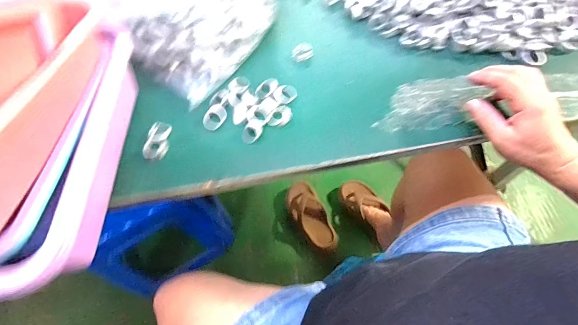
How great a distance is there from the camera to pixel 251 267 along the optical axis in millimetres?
990

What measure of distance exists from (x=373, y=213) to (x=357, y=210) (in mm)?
87

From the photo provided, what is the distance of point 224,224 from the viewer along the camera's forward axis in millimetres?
994

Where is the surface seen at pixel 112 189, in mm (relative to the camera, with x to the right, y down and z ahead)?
(-203, 31, 340)

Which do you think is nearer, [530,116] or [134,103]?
[530,116]

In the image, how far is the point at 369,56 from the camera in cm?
41.7

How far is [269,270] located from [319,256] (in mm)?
173

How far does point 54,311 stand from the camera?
952 millimetres

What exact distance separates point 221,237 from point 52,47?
2.511 feet

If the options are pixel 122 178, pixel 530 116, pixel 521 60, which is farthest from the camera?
pixel 521 60

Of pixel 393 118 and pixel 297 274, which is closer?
pixel 393 118

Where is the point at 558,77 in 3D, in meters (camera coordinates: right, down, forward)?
(0.356, -0.112, 0.391)

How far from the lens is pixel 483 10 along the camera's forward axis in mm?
398

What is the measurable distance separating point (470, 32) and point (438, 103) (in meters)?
0.120

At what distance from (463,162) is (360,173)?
56.9 cm

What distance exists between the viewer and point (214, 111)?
0.384m

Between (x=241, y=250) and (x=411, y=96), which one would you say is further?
(x=241, y=250)

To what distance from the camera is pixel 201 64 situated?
410 millimetres

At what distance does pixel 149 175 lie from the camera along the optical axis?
354 millimetres

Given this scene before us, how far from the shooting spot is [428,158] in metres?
0.556

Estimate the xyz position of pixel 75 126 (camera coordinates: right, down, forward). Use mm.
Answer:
(-206, -35, 286)

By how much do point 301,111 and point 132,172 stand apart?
8.66 inches

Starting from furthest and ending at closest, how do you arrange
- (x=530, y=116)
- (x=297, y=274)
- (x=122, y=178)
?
1. (x=297, y=274)
2. (x=122, y=178)
3. (x=530, y=116)
